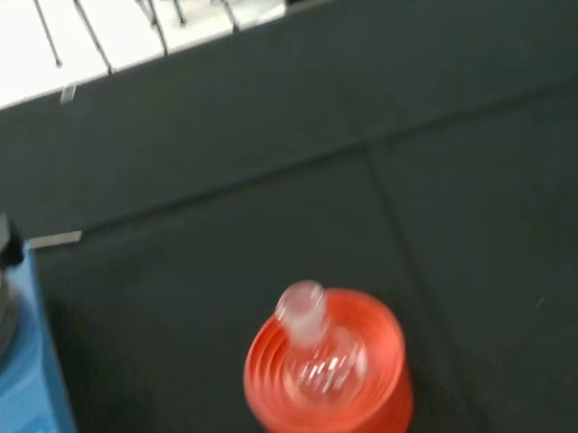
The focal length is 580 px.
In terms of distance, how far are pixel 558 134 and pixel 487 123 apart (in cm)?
6.1

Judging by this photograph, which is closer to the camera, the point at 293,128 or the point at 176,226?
the point at 176,226

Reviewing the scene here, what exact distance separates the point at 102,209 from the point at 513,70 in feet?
1.414

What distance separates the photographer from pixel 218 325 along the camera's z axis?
0.446 metres

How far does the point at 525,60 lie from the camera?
0.590m

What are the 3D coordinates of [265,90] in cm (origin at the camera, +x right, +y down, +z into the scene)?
(-2.6, -14.5, 67.5)

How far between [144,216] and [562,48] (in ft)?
1.459

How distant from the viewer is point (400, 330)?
40.3cm

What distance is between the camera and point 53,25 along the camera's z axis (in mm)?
3024

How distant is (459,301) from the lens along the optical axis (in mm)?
409

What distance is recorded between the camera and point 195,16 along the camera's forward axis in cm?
269.9

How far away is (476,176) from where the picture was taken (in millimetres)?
491

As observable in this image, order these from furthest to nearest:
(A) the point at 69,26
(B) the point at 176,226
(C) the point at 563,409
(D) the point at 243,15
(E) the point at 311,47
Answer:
(A) the point at 69,26 > (D) the point at 243,15 > (E) the point at 311,47 > (B) the point at 176,226 > (C) the point at 563,409

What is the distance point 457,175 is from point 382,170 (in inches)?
2.56

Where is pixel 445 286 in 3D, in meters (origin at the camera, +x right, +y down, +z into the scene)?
(0.112, 0.051, 0.420)

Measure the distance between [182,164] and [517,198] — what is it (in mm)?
327

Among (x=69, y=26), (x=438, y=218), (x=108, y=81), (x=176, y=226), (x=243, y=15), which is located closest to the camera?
(x=438, y=218)

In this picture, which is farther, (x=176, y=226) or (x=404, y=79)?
(x=404, y=79)

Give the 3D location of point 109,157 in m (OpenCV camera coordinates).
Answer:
(-0.199, -0.066, 0.654)

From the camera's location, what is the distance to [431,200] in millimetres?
484

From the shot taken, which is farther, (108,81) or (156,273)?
(108,81)

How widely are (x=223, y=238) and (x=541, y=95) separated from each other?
0.319 m

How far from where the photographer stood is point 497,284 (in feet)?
1.347
